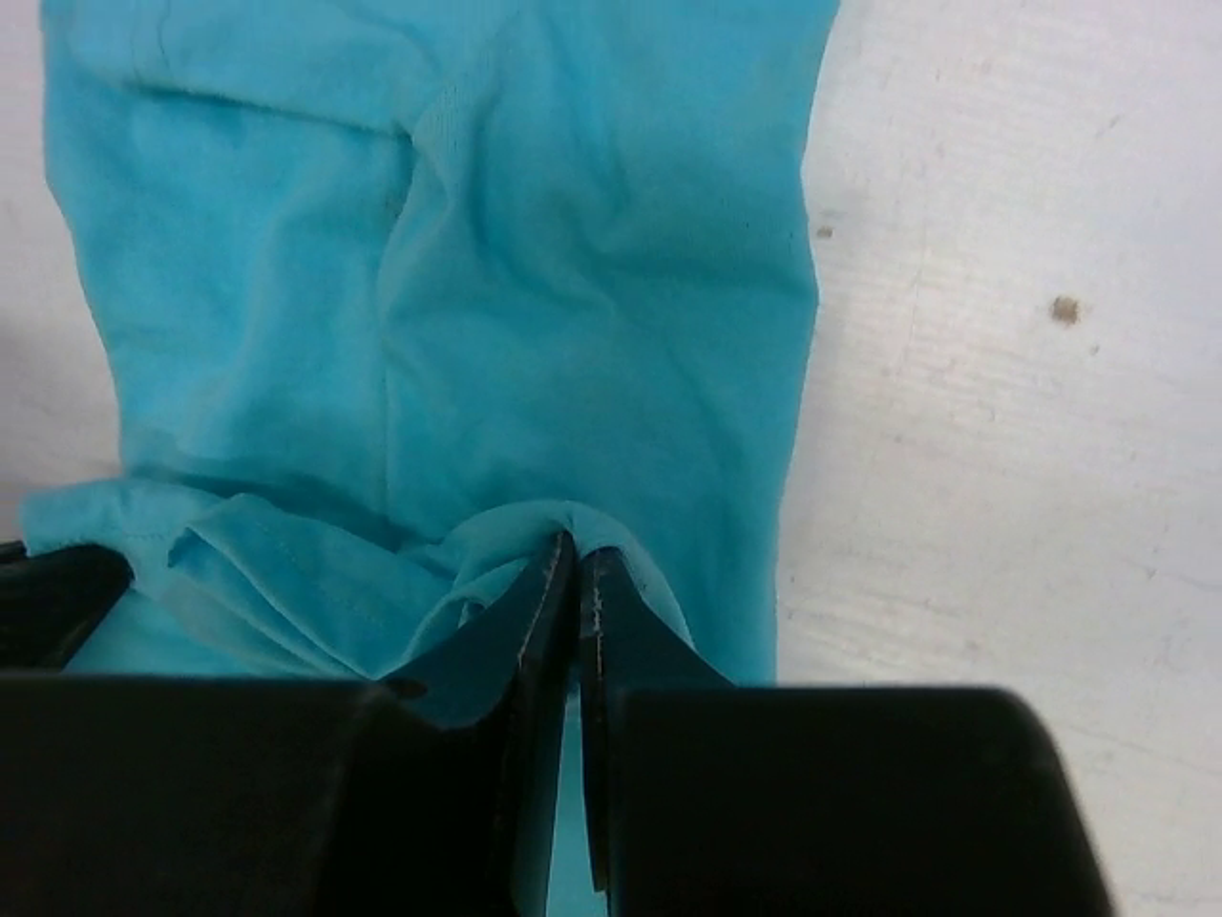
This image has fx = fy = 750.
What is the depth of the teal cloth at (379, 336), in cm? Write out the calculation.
True size ≈ 17.5 cm
Edges: (101, 334), (808, 341)
Size in pixels = √((808 - 101)² + (341 - 334)²) = 707 px
Depth = focal length · true size / size in pixels = 750 · 17.5 / 707 = 18.6 cm
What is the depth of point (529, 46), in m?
0.160
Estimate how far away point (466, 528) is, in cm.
17.8
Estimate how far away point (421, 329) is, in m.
0.173
